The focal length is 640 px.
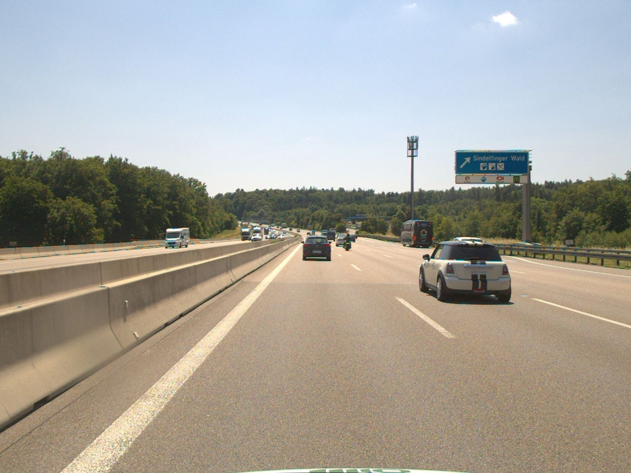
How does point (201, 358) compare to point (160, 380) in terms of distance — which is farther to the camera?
point (201, 358)

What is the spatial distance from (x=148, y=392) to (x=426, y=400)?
2684 mm

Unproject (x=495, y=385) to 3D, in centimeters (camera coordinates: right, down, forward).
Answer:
(189, 148, 664)

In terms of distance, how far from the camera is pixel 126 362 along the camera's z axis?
7.74 m

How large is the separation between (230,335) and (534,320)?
5.82 meters

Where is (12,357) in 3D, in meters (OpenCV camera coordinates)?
(-2.54, 0.96, 5.37)

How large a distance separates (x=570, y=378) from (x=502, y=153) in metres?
54.7

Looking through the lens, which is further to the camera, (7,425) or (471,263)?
(471,263)

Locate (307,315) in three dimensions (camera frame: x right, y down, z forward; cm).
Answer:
(-15, 145, 1235)

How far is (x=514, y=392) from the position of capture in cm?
639

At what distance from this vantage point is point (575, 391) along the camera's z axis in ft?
21.1

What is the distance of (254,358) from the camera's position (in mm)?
8080

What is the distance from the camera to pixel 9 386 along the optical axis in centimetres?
528

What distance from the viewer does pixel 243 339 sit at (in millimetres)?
9470

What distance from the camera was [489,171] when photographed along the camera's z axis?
59.1m

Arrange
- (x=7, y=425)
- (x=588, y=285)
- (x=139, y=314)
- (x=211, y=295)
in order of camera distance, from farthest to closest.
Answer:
(x=588, y=285) > (x=211, y=295) > (x=139, y=314) > (x=7, y=425)

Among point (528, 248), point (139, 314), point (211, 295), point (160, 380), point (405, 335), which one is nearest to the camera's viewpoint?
point (160, 380)

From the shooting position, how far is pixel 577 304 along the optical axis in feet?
48.2

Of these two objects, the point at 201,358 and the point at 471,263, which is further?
the point at 471,263

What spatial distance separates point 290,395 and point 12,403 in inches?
94.9

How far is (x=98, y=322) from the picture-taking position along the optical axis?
7.53 m

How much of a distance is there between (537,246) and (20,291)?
5364 cm

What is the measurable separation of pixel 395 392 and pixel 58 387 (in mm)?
3201
